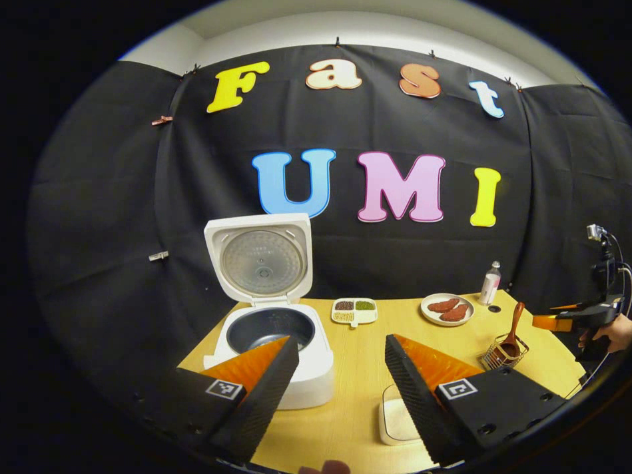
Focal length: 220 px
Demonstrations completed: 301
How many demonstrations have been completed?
301 demonstrations
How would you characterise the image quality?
The scene is adequately lit and reasonably clear, with strong fisheye distortion and dark corners.
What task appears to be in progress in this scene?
Possibly preparing or handling food
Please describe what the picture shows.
A fisheye view shows gripper jaws over a wooden table holding an open white rice cooker, a plate of reddish-brown food, a divided tray and a bottle, with colourful letters on a black backdrop behind.
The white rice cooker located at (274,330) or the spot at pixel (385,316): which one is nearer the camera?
The white rice cooker located at (274,330).
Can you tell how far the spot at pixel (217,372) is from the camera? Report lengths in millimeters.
86 mm.
